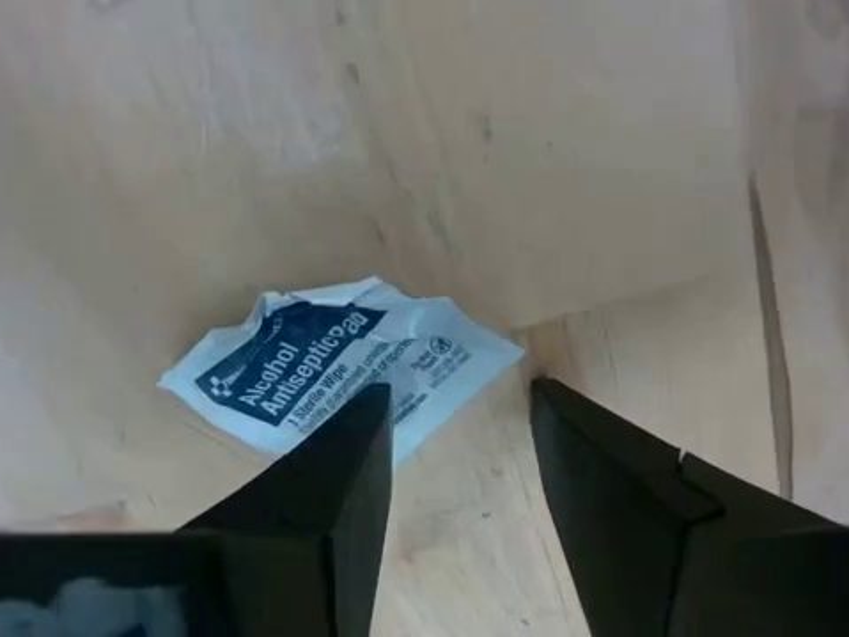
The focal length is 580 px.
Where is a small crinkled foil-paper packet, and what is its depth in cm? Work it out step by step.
Pixel: (332, 368)
Edges: (187, 353), (491, 380)
Span in the image = sqrt((491 - 187)**2 + (380 - 353)**2) = 305 px
Actual span ~ 4.7 cm
Distance = focal length * actual span / span in the image = 580 * 4.7 / 305 = 8.9 cm
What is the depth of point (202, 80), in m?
0.068
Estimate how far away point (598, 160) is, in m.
0.074
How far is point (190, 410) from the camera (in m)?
0.092
